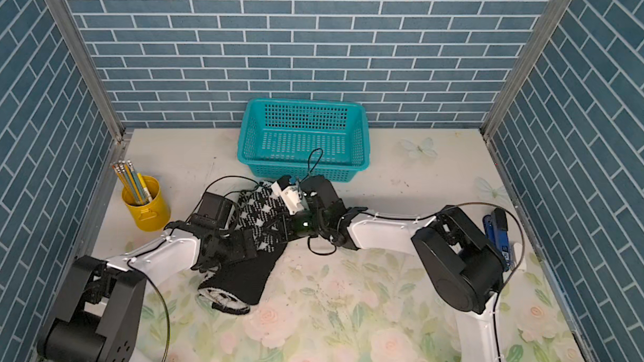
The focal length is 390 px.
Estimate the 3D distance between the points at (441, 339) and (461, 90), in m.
0.701
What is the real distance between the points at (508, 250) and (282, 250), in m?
0.543
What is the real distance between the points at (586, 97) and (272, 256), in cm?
79.3
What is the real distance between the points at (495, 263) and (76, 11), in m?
1.048
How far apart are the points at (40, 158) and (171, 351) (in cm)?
52.3
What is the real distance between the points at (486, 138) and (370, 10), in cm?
61.2
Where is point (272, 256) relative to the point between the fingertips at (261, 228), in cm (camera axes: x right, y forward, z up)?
2.5, -1.4, -6.4
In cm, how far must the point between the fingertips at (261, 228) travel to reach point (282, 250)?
7.1
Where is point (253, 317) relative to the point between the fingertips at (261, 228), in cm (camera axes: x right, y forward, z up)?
-1.4, -7.2, -18.5
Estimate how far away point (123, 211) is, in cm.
95.3
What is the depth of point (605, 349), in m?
0.823
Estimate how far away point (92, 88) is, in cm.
111.2
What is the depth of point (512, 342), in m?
0.836
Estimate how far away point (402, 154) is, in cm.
119.2
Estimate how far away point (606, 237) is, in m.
0.811
